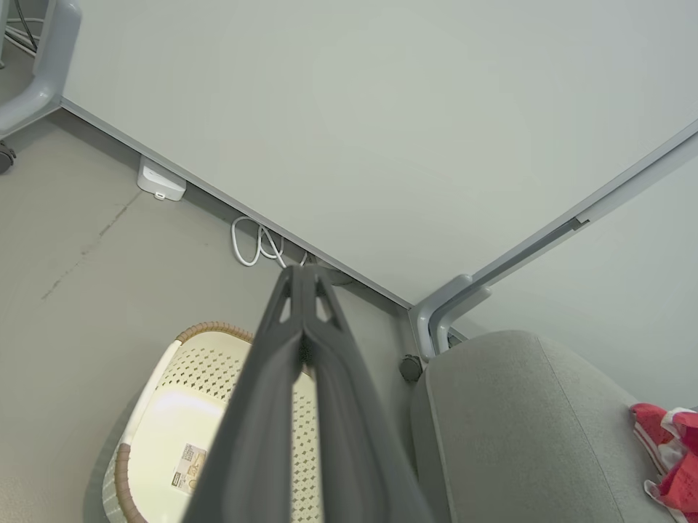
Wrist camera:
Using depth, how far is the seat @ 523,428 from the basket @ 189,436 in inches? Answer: 18.8 in
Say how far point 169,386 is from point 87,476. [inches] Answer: 5.3 in
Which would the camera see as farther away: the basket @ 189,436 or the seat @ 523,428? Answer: the seat
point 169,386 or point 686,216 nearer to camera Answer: point 169,386
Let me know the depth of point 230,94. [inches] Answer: 23.4 in
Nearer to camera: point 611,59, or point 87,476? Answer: point 87,476
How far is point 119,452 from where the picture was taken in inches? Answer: 11.4 in
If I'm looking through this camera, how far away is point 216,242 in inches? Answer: 28.9 in
